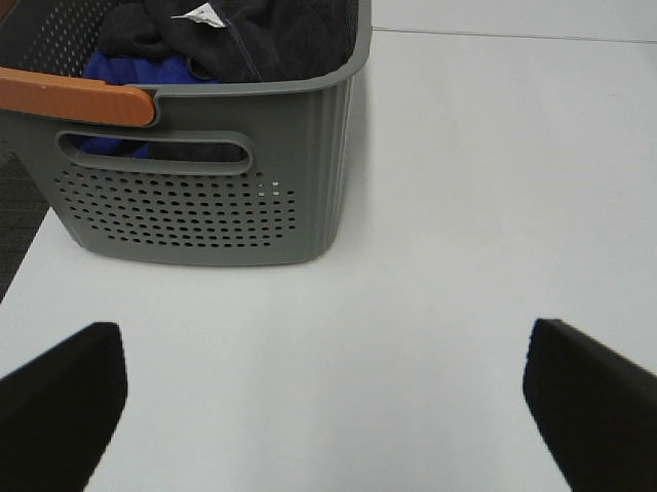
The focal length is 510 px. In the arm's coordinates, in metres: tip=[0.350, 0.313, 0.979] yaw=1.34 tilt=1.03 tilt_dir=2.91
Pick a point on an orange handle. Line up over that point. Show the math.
Orange handle: at (73, 100)
Spot straight below the gripper: below the image
Gap right in the image: about -0.137 m
Gap up in the image: about 0.176 m
Image right, in the arm's axes = (cos(yaw), sin(yaw)) = (cos(1.34), sin(1.34)) = (0.229, 0.973)
Image up, in the arm's axes = (-sin(yaw), cos(yaw)) = (-0.973, 0.229)
Move = gap right * image right + gap up * image up = -0.137 * (0.229, 0.973) + 0.176 * (-0.973, 0.229) = (-0.203, -0.093) m
New position = tip + move = (0.350, 0.313) + (-0.203, -0.093) = (0.147, 0.220) m
Length of the move = sqrt((-0.203)^2 + (-0.093)^2) = 0.223 m
Lined up before moving (within 0.02 m)? 0.223 >= 0.02, so no
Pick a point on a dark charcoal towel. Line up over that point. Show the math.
Dark charcoal towel: at (269, 36)
Spot straight below the gripper: below the image
Gap right in the image: about -0.050 m
Gap up in the image: about 0.381 m
Image right, in the arm's axes = (cos(yaw), sin(yaw)) = (cos(1.34), sin(1.34)) = (0.229, 0.973)
Image up, in the arm's axes = (-sin(yaw), cos(yaw)) = (-0.973, 0.229)
Move = gap right * image right + gap up * image up = -0.050 * (0.229, 0.973) + 0.381 * (-0.973, 0.229) = (-0.382, 0.039) m
New position = tip + move = (0.350, 0.313) + (-0.382, 0.039) = (-0.032, 0.352) m
Length of the move = sqrt((-0.382)^2 + 0.039^2) = 0.384 m
Lined up before moving (within 0.02 m)? 0.384 >= 0.02, so no
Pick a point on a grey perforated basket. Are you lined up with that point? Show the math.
Grey perforated basket: at (221, 205)
Spot straight below the gripper: below the image
Gap right in the image: about -0.071 m
Gap up in the image: about 0.184 m
Image right, in the arm's axes = (cos(yaw), sin(yaw)) = (cos(1.34), sin(1.34)) = (0.229, 0.973)
Image up, in the arm's axes = (-sin(yaw), cos(yaw)) = (-0.973, 0.229)
Move = gap right * image right + gap up * image up = -0.071 * (0.229, 0.973) + 0.184 * (-0.973, 0.229) = (-0.195, -0.027) m
New position = tip + move = (0.350, 0.313) + (-0.195, -0.027) = (0.155, 0.286) m
Length of the move = sqrt((-0.195)^2 + (-0.027)^2) = 0.197 m
Lined up (within 0.02 m)? 0.197 >= 0.02, so no
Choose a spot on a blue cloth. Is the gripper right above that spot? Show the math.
Blue cloth: at (139, 74)
Spot straight below the gripper: below the image
Gap right in the image: about -0.157 m
Gap up in the image: about 0.321 m
Image right, in the arm's axes = (cos(yaw), sin(yaw)) = (cos(1.34), sin(1.34)) = (0.229, 0.973)
Image up, in the arm's axes = (-sin(yaw), cos(yaw)) = (-0.973, 0.229)
Move = gap right * image right + gap up * image up = -0.157 * (0.229, 0.973) + 0.321 * (-0.973, 0.229) = (-0.348, -0.079) m
New position = tip + move = (0.350, 0.313) + (-0.348, -0.079) = (0.002, 0.234) m
Length of the move = sqrt((-0.348)^2 + (-0.079)^2) = 0.357 m
Lined up (within 0.02 m)? 0.357 >= 0.02, so no
